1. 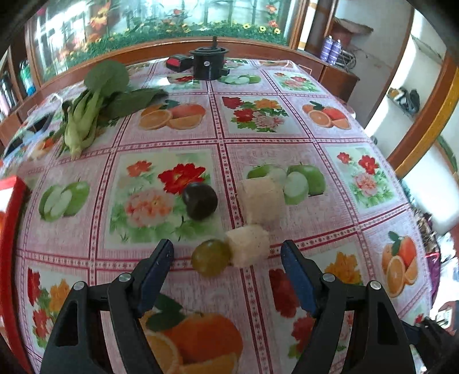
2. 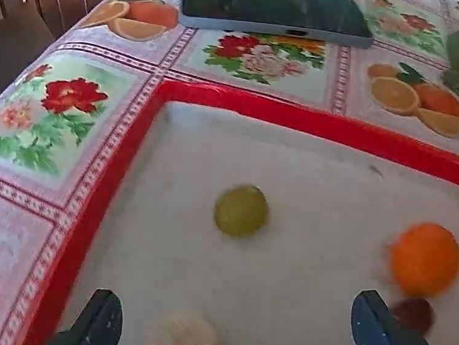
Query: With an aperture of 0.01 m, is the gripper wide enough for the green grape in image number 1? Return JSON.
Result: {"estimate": false}
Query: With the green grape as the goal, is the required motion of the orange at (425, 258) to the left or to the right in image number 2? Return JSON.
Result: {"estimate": "left"}
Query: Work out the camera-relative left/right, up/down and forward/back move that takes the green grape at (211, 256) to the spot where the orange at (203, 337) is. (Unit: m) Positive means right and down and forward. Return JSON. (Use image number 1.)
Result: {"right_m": -0.006, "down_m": 0.058, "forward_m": -0.015}
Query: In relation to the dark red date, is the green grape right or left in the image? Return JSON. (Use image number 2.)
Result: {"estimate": "left"}
